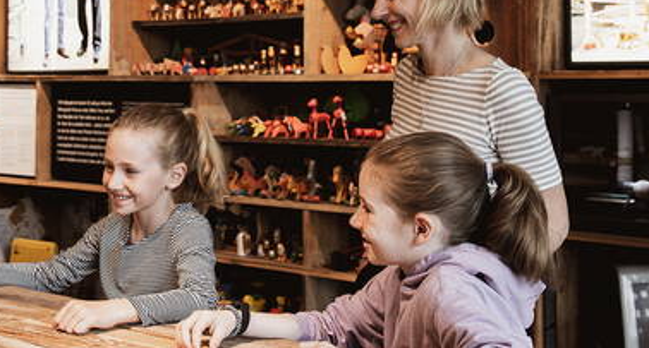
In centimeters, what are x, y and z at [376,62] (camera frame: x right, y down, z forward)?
(19, -42, 383)

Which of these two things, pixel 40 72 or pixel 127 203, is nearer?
pixel 127 203

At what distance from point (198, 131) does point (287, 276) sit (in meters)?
1.82

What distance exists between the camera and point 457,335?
5.27ft

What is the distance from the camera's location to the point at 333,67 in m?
3.92

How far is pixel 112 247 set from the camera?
260 centimetres

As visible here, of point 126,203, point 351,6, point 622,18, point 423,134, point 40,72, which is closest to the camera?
point 423,134

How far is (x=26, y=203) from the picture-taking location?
5.18m

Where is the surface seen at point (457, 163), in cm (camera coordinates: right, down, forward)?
(22, -2, 177)

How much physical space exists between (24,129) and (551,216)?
3.14m

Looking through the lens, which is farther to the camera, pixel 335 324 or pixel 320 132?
pixel 320 132

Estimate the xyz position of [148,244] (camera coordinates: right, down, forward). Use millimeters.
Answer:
(-438, 176, 2520)

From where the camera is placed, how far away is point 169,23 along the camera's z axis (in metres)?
4.42

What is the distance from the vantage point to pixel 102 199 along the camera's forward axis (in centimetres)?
500

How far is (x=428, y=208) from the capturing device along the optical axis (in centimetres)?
176

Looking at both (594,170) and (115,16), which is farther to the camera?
(115,16)

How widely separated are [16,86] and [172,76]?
3.70 ft

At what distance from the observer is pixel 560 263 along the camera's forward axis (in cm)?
354

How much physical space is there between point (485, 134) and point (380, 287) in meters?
0.64

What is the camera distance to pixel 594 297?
3.77m

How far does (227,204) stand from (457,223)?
8.30 feet

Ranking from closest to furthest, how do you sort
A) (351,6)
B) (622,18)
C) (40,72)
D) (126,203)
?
1. (126,203)
2. (622,18)
3. (351,6)
4. (40,72)

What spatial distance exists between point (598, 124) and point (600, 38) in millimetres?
283
